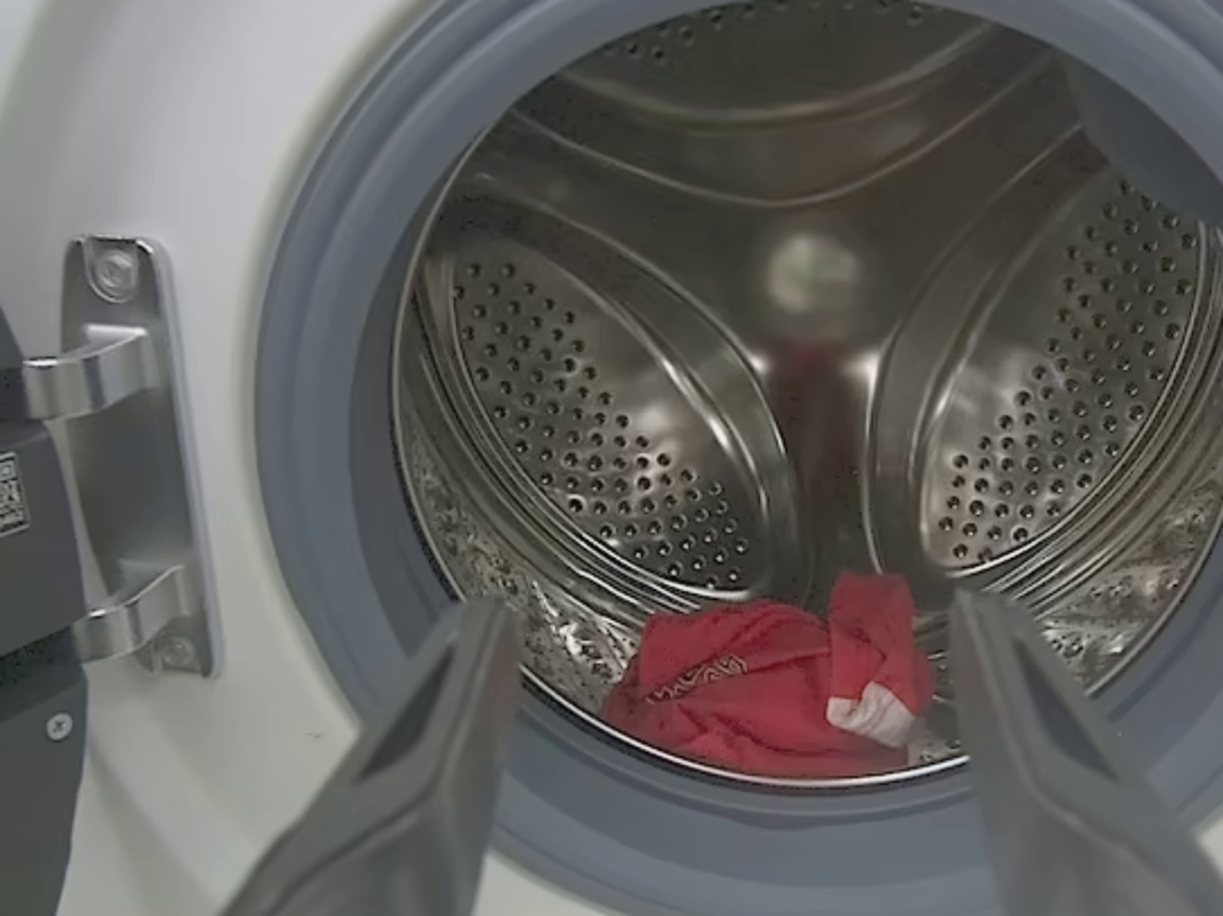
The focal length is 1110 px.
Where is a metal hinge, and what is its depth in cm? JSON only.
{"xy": [95, 386], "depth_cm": 30.9}
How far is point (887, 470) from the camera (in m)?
0.749
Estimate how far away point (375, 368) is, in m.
0.351
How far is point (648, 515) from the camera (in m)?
0.782
